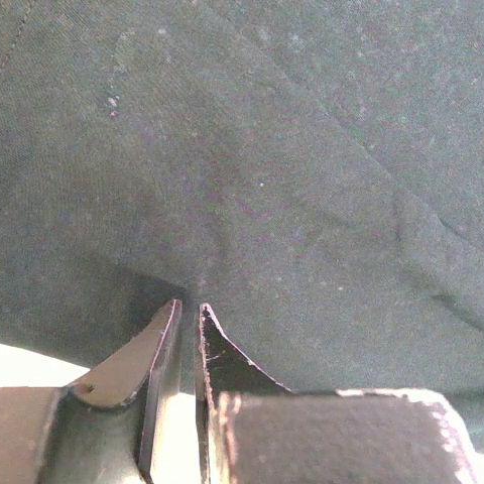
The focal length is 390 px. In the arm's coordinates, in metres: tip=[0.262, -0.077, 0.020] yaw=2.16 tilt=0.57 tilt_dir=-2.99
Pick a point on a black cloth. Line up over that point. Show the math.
Black cloth: pixel (299, 165)
Going straight down, the gripper lands at: (180, 295)
Gap right in the picture ≈ 0.050 m
Gap up in the picture ≈ 0.051 m
Picture right, in the arm's axes = (cos(yaw), sin(yaw)) = (cos(2.16), sin(2.16)) = (-0.556, 0.831)
Picture up, in the arm's axes = (-sin(yaw), cos(yaw)) = (-0.831, -0.556)
Move = gap right × picture right + gap up × picture up = 0.050 × (-0.556, 0.831) + 0.051 × (-0.831, -0.556) = (-0.070, 0.013) m
Goal = tip + move = (0.262, -0.077) + (-0.070, 0.013) = (0.192, -0.064) m
Distance to move = √((-0.070)² + 0.013²) = 0.071 m
Lined up to begin with (within 0.02 m)? 0.071 ≥ 0.02, so no
